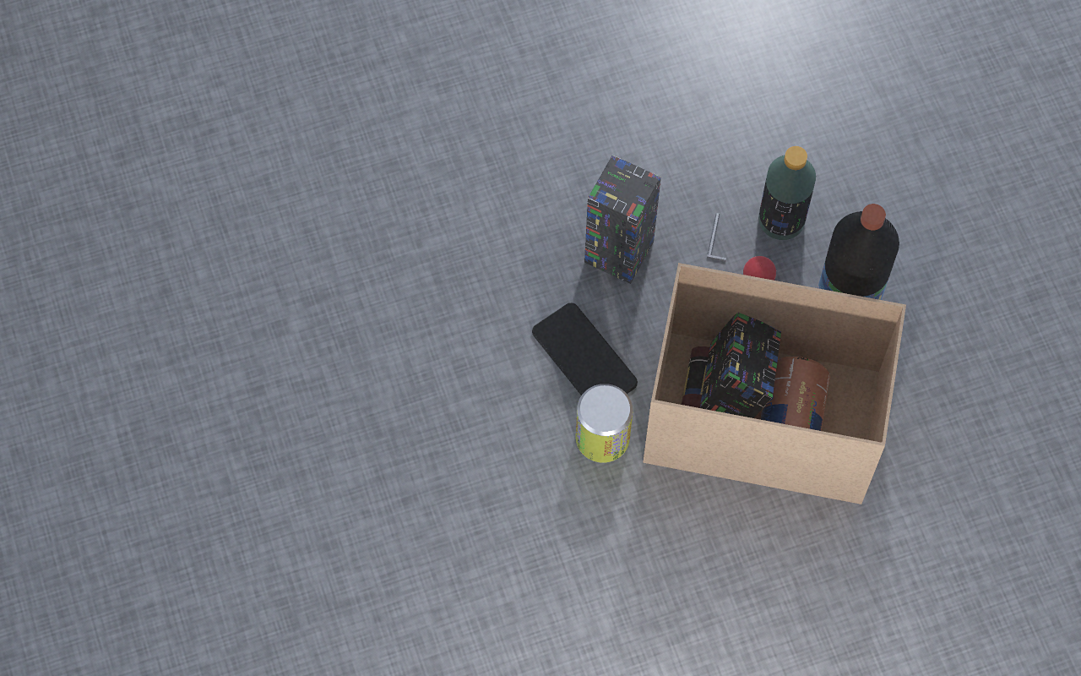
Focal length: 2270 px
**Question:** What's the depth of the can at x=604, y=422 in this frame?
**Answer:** around 299 cm

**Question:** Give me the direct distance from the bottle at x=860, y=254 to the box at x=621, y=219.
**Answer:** around 32 cm

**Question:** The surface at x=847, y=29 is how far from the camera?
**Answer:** around 336 cm

